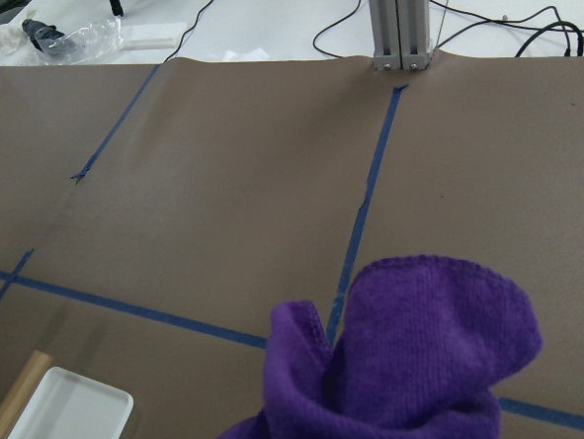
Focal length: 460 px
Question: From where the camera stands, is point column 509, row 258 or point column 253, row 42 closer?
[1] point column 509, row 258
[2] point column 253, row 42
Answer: [1]

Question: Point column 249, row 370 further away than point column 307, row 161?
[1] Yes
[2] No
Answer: [2]

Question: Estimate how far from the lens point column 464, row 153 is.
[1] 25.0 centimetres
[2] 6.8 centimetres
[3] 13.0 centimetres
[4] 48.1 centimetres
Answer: [4]

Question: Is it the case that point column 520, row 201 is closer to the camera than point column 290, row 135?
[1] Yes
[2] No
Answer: [1]

